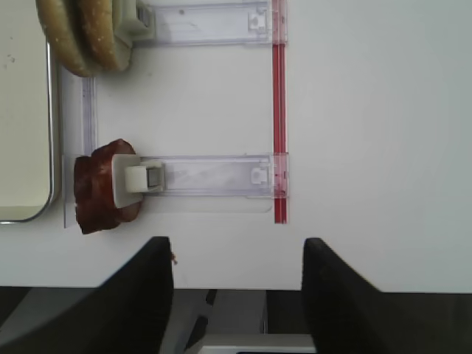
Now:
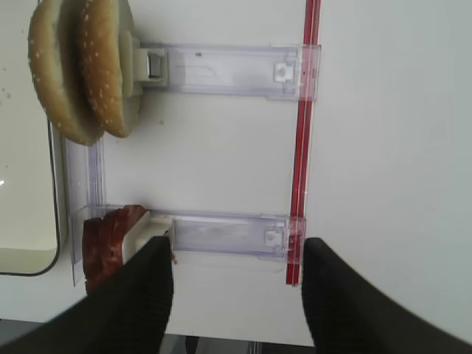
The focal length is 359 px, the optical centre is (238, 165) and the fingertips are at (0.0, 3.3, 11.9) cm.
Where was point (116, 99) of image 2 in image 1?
[107, 12]
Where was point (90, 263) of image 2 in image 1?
[81, 187]
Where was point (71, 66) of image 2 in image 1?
out of view
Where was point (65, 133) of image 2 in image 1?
[61, 51]
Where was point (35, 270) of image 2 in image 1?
[28, 216]
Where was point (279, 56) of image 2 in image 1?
[252, 7]
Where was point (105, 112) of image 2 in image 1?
[97, 30]
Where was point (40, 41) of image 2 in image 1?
out of view
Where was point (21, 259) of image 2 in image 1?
[14, 211]
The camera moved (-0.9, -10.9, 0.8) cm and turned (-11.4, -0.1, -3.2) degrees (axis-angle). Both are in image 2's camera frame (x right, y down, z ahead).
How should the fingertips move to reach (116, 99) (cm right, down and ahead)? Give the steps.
Match in image 1: (107, 12)
Lens distortion: small
Corrected for the turn = (107, 12) rotated by (11.4, 0.1, 3.2) degrees = (104, -90)
Disparity in y = -90 - 99 = -189 px
Pixels from centre = -90 - 165 = -255 px
Depth = (focal length · move down - pixels from centre · move ahead) / disparity = (359 · (-10.9) - (-255) · 0.8) / (-189) = (-3913.1 - (-204)) / (-189) = -3709.1 / (-189) = 19.6 cm
Right of the camera = (x - centre x) · depth / focal length = (116 - 238) · 19.6 / 359 = -6.7 cm
Down from the camera = (y - centre y) · depth / focal length = (99 - 165) · 19.6 / 359 = -3.6 cm
From the fingertips = (right, down, depth) - fingertips = (-6.7, -3.6, 19.6) - (0.0, 3.3, 11.9) = (-6.7, -6.9, 7.7) cm
Between the fingers? no
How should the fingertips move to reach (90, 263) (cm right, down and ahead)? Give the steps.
Match in image 1: (81, 187)
Lens distortion: small
Corrected for the turn = (81, 187) rotated by (11.4, 0.1, 3.2) degrees = (81, 106)
Disparity in y = 106 - 263 = -157 px
Pixels from centre = 106 - 165 = -59 px
Depth = (focal length · move down - pixels from centre · move ahead) / disparity = (359 · (-10.9) - (-59) · 0.8) / (-157) = (-3913.1 - (-47.2)) / (-157) = -3865.9 / (-157) = 24.6 cm
Right of the camera ≈ -10.0 cm
Down from the camera ≈ 6.6 cm
From the fingertips = (right, down, depth) - fingertips = (-10.0, 6.6, 24.6) - (0.0, 3.3, 11.9) = (-10.0, 3.3, 12.7) cm
Between the fingers? no
